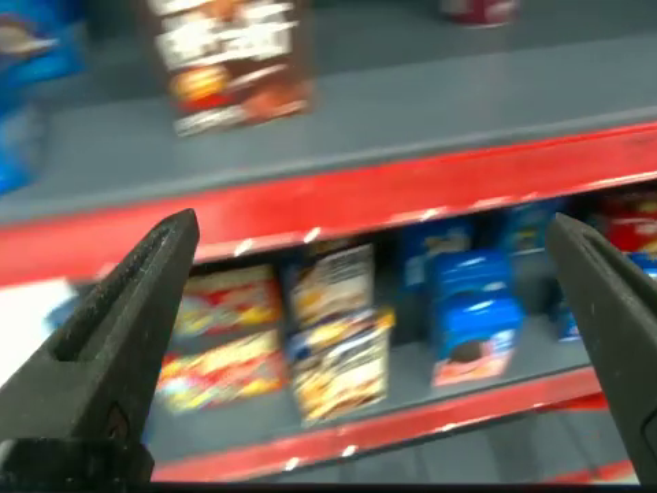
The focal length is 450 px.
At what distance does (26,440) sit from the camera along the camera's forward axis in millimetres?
64

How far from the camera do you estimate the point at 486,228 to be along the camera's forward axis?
2.438 ft

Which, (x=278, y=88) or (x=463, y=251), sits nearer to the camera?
(x=278, y=88)

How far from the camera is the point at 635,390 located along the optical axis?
0.089 metres

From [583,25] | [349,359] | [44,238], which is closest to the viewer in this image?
[44,238]

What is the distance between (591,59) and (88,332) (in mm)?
435

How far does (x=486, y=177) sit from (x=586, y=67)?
16.0 centimetres

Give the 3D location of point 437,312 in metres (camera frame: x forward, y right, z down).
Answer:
(0.574, 0.135, 0.084)

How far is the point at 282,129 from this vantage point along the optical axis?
1.074 ft

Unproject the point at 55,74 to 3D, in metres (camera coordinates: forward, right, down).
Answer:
(0.414, -0.246, -0.154)

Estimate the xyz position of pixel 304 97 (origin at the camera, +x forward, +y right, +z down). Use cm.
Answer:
(33.0, -1.8, -10.7)

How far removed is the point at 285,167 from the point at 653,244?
68.7 cm

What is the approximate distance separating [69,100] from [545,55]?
1.333ft

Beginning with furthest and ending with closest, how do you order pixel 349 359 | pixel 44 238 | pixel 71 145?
pixel 349 359
pixel 71 145
pixel 44 238

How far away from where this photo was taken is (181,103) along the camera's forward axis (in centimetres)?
30.8

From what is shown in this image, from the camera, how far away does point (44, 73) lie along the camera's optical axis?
40.8cm

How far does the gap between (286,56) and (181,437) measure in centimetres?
51.6

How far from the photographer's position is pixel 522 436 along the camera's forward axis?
958mm

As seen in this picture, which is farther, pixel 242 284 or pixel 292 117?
pixel 242 284

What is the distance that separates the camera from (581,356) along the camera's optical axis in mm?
652

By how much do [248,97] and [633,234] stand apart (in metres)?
0.651

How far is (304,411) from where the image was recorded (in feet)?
1.906

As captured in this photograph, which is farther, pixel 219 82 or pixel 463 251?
pixel 463 251
